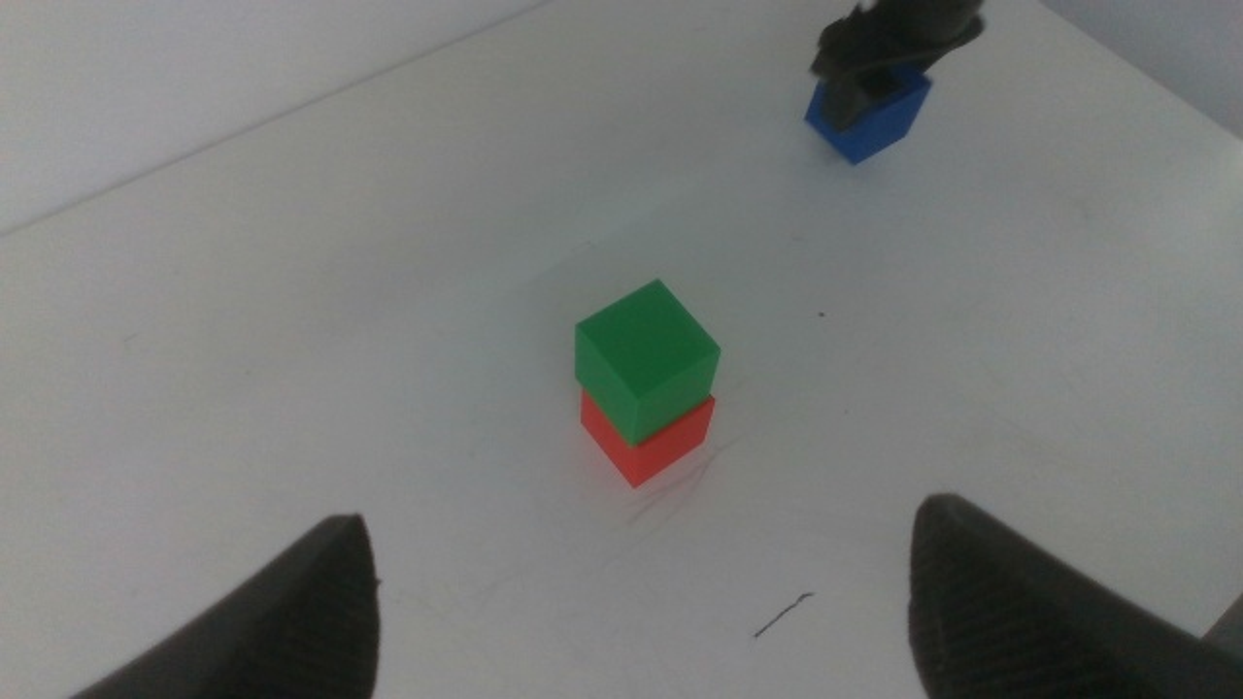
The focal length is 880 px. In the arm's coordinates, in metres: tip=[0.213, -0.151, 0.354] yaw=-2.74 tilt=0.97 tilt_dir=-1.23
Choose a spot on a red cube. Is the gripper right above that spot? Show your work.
Red cube: pixel (657, 443)
Where the gripper would land: below the picture
Gap right in the picture ≈ 0.034 m
Gap up in the picture ≈ 0.173 m
Picture right, in the arm's axes = (cos(yaw), sin(yaw)) = (cos(-2.74), sin(-2.74)) = (-0.920, -0.391)
Picture up, in the arm's axes = (-sin(yaw), cos(yaw)) = (0.391, -0.920)
Move = gap right * picture right + gap up * picture up = 0.034 * (-0.920, -0.391) + 0.173 * (0.391, -0.920) = (0.036, -0.172) m
Target = tip + move = (0.213, -0.151) + (0.036, -0.172) = (0.249, -0.323) m
Length of the move = sqrt(0.036^2 + (-0.172)^2) = 0.176 m
Lined up (within 0.02 m)? 0.176 >= 0.02, so no
